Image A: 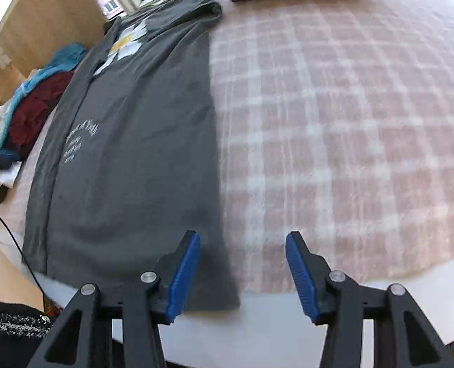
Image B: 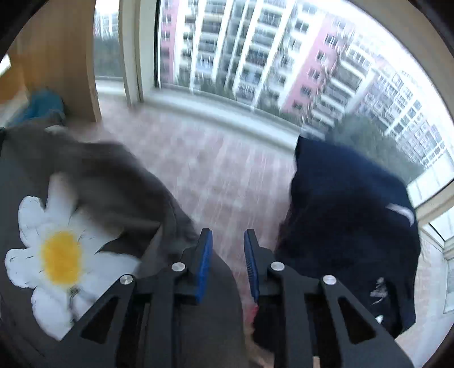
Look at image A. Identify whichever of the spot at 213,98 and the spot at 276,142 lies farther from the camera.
The spot at 213,98
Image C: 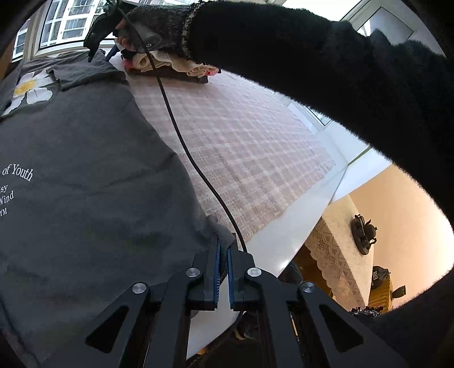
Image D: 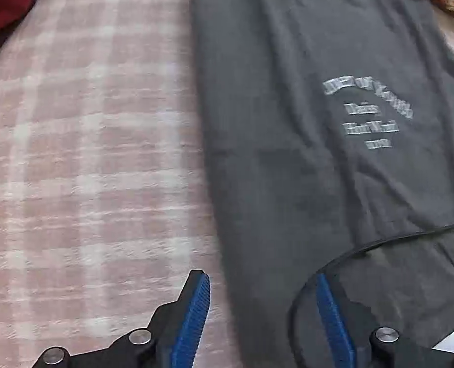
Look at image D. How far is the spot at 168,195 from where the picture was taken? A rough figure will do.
0.15 meters
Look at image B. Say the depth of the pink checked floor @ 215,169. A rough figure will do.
0.27 meters
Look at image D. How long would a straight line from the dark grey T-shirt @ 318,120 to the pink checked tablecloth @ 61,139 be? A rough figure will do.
0.16 meters
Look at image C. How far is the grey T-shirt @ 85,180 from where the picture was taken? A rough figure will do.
0.13 meters
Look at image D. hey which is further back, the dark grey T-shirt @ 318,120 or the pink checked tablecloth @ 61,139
The dark grey T-shirt
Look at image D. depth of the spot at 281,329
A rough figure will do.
0.15 meters
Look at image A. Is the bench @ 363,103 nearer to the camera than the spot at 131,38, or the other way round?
The bench @ 363,103
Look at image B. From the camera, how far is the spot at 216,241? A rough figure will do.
0.21 meters
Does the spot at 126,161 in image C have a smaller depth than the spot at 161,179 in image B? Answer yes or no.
Yes
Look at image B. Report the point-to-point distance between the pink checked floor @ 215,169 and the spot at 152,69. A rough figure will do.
0.26 meters
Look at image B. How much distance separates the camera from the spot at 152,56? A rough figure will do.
0.25 meters
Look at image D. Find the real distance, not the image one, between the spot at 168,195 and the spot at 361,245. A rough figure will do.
0.12 meters
